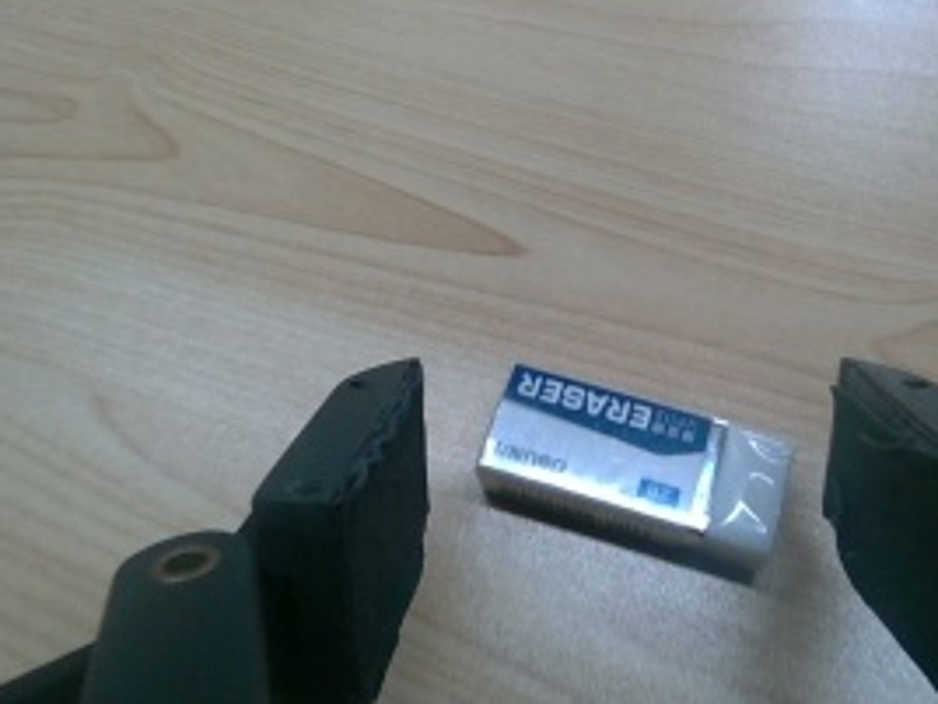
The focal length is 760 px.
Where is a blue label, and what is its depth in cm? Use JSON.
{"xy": [621, 415], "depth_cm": 11.1}
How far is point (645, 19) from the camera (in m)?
0.163
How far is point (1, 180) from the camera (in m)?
0.145
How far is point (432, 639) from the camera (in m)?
0.109
